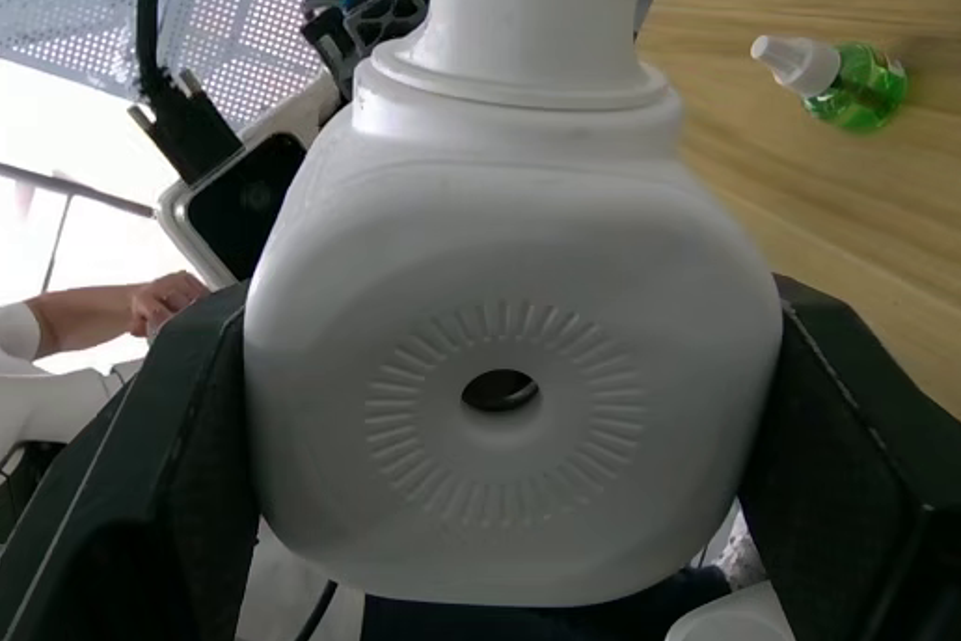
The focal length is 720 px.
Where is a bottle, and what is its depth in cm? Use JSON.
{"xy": [848, 84], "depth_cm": 37.9}
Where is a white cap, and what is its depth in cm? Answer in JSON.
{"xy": [803, 66], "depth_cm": 37.9}
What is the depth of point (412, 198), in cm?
6.9
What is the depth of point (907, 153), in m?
0.360
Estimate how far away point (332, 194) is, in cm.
7.2
